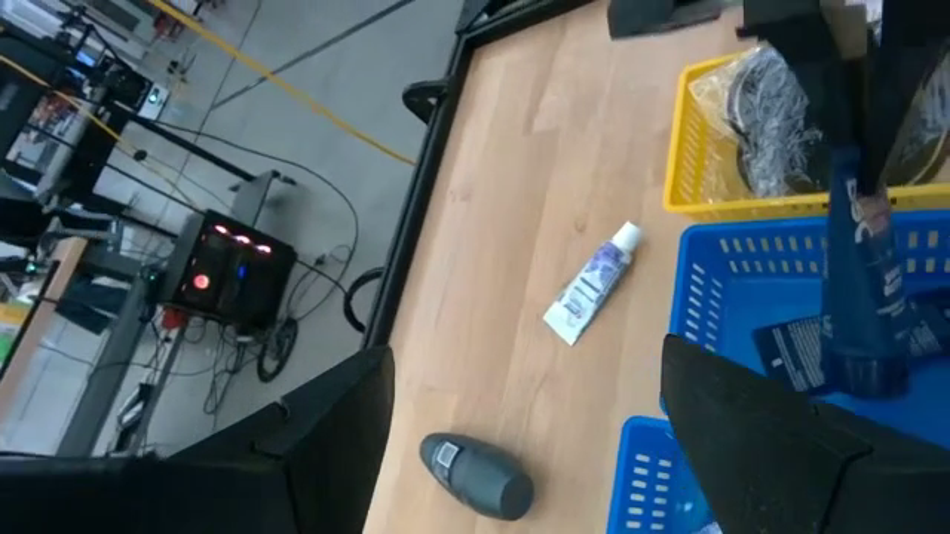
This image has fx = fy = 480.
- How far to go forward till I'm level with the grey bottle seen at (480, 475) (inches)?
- The grey bottle seen at (480, 475): 6.5 in.
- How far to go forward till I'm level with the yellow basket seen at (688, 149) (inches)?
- The yellow basket seen at (688, 149): 9.1 in.
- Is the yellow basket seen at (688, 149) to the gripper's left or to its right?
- Right.
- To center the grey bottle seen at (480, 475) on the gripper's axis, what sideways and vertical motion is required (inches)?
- The in-plane displacement from the gripper axis to the grey bottle seen at (480, 475) amounts to 0.4 in left and 7.4 in down.
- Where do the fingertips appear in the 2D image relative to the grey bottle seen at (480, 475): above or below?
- In the 2D image, the fingertips are above the grey bottle seen at (480, 475).
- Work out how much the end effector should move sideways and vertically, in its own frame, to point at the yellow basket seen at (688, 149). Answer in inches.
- The gripper should go 5.0 in right and 0.9 in up.
